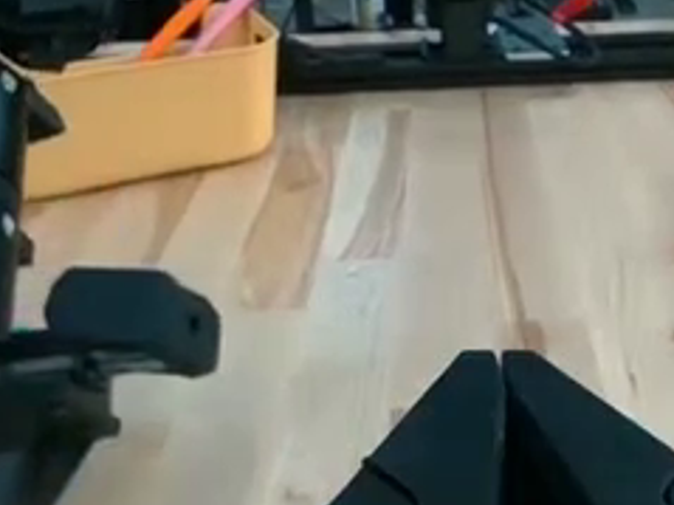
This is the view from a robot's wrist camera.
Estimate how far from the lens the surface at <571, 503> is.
about 7.4 cm
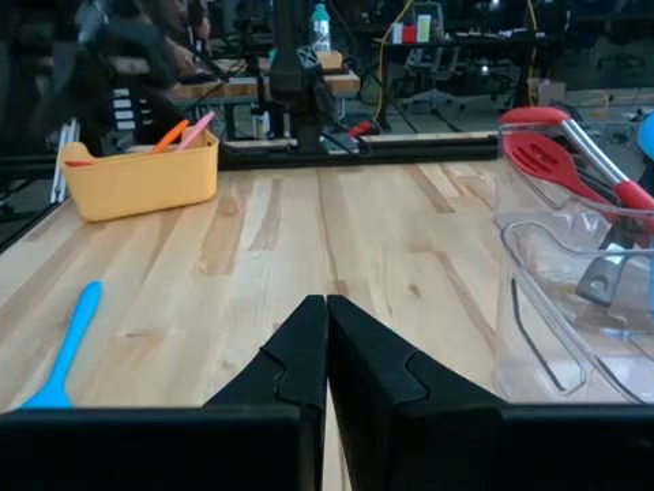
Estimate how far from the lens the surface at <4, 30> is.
about 33.3 cm
